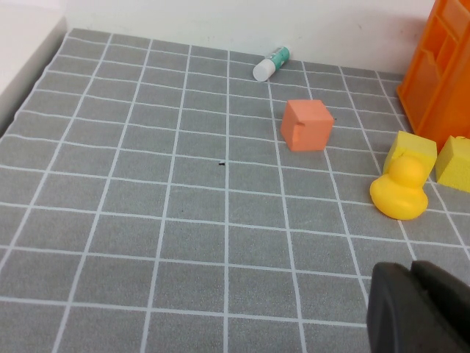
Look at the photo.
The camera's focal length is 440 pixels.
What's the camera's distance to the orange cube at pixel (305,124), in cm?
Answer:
42.2 centimeters
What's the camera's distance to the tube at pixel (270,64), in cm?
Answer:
53.7 centimeters
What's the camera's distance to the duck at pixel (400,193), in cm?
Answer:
37.9 centimeters
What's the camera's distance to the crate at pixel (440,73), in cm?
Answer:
44.8 centimeters
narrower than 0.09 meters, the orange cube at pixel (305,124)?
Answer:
Yes
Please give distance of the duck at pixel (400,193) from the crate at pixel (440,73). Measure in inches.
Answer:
6.0 inches
